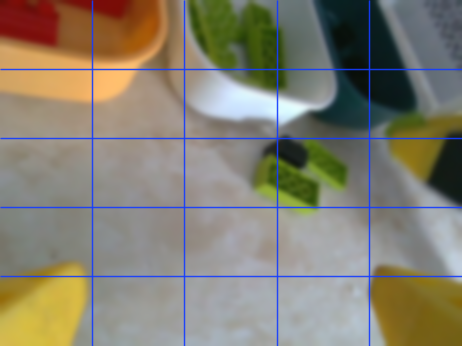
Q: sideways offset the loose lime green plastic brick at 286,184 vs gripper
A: Right 54 mm
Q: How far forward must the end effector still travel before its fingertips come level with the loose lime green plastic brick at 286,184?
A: 162 mm
